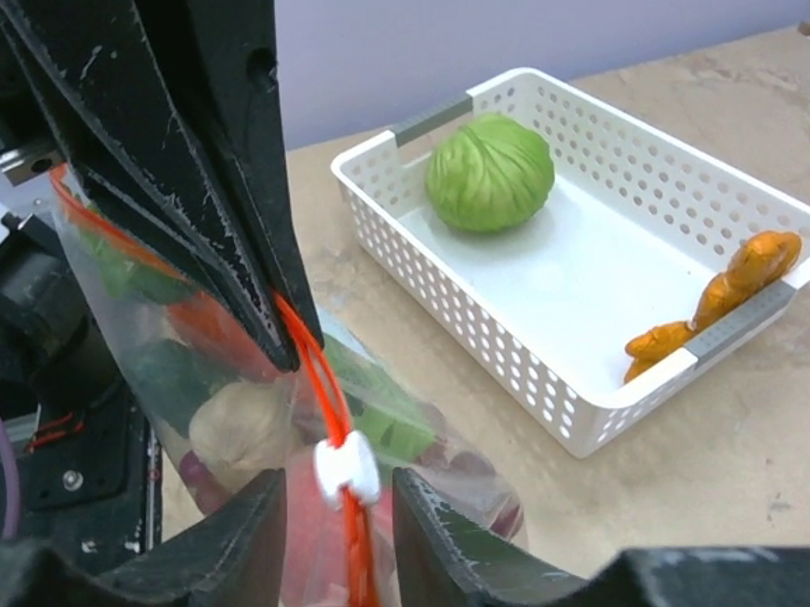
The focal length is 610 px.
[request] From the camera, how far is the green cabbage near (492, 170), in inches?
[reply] 18.1 inches
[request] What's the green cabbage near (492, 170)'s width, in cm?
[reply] 9.7 centimeters
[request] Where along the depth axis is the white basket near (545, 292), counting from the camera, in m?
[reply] 0.473 meters
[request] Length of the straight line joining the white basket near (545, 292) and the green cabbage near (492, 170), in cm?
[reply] 10.3 centimeters
